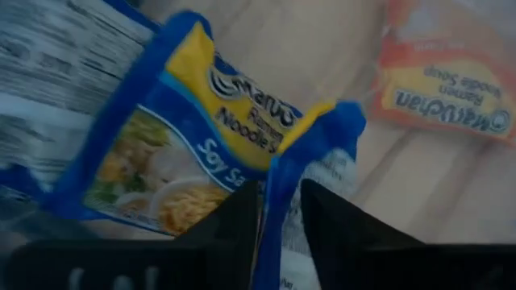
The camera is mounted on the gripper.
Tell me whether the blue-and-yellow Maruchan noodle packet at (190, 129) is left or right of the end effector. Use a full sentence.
To reach the blue-and-yellow Maruchan noodle packet at (190, 129), the hand has to go left.

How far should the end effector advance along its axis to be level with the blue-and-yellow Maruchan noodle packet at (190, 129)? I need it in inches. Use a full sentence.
Projected onto the approach axis, the distance from the fingertips to the blue-and-yellow Maruchan noodle packet at (190, 129) comes to 1.4 inches.

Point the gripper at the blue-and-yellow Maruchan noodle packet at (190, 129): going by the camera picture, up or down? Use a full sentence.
For pointing at the blue-and-yellow Maruchan noodle packet at (190, 129), the required shift in the wrist image is up.

